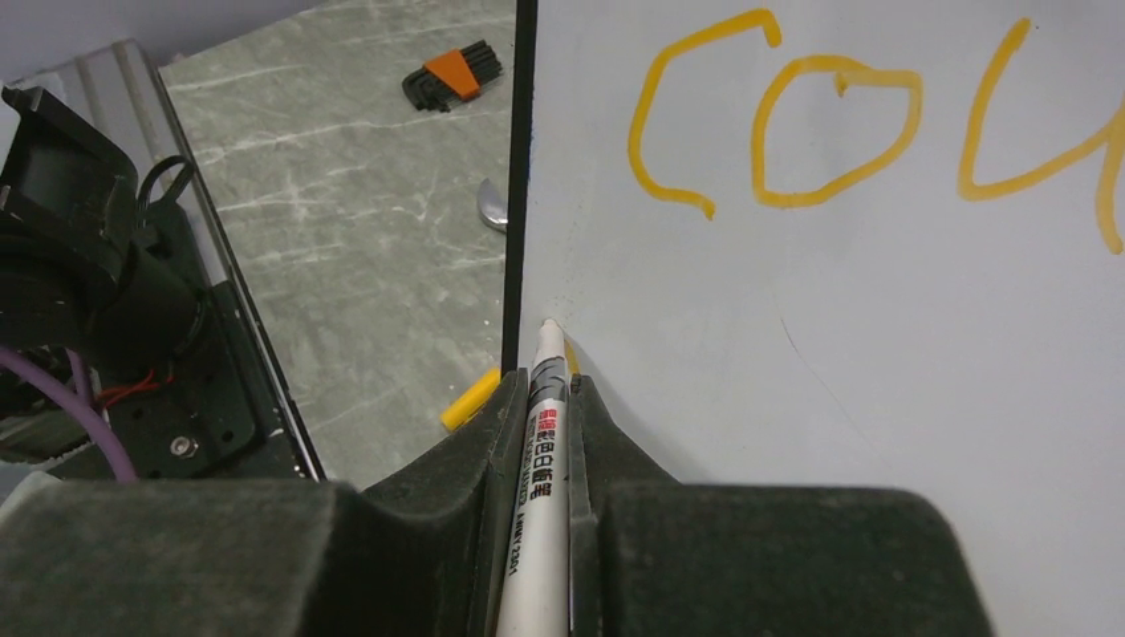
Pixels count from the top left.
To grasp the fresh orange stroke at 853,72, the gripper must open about 4 centimeters.
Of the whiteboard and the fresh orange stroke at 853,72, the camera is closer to the fresh orange stroke.
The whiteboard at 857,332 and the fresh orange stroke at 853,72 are 7 centimeters apart.
